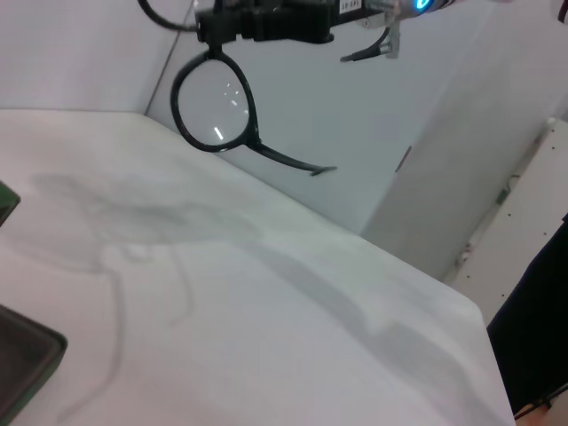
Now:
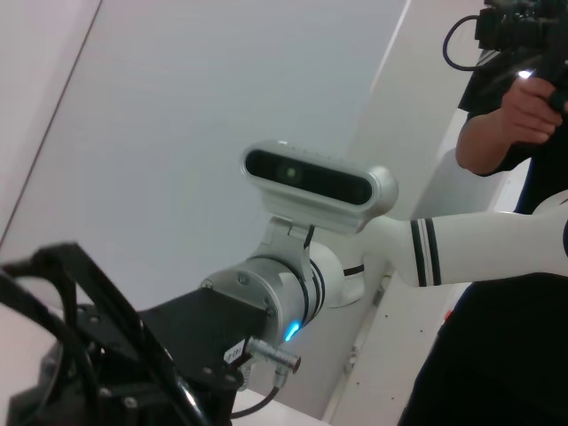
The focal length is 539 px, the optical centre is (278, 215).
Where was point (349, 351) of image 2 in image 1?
[462, 247]
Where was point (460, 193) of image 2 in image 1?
out of view
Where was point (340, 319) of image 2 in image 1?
[458, 213]
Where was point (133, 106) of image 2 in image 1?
out of view
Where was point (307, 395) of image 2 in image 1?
hidden
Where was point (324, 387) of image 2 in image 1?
[432, 276]
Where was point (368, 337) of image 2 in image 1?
[486, 234]
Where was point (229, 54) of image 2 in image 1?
out of view
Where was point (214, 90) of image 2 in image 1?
out of view
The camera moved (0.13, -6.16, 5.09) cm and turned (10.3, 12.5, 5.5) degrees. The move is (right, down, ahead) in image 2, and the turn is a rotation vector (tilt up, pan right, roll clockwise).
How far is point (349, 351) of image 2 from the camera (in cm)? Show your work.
Match in image 1: (462, 247)
Lens distortion: small
With the camera's turn undone = (462, 247) rotated by (-10.3, -12.5, -5.5) degrees = (347, 330)
Parallax in y = 330 - 351 = -21 px
Pixels from centre = 330 - 215 = 115 px
Depth = (focal length * move down - pixels from centre * move ahead) / parallax = (539 * (-6.16) - 115 * 5.09) / (-21) = (-3320.24 - 585.35) / (-21) = -3905.59 / (-21) = 186.0 cm
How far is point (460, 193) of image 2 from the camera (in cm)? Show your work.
Match in image 1: out of view, so can't triangulate
Depth by eye ≈ 211.2 cm
